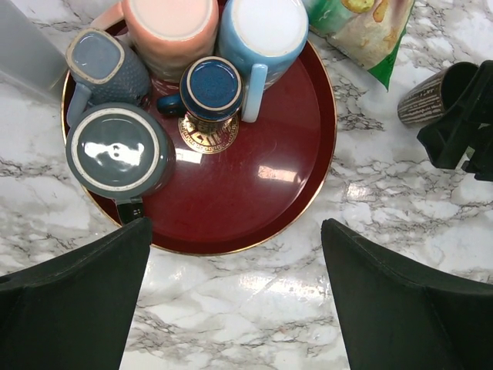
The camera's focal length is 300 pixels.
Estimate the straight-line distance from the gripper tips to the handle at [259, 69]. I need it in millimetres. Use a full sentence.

Measured at the fingertips, my distance to the handle at [259, 69] is 189 mm.

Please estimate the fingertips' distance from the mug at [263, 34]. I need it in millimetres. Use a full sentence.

Right now, the mug at [263, 34] is 205 mm from the gripper tips.

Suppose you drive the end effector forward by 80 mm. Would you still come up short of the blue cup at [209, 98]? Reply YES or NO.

YES.

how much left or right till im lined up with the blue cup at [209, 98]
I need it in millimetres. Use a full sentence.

Laterally, the blue cup at [209, 98] lies away from the gripper tips by 29 mm left.

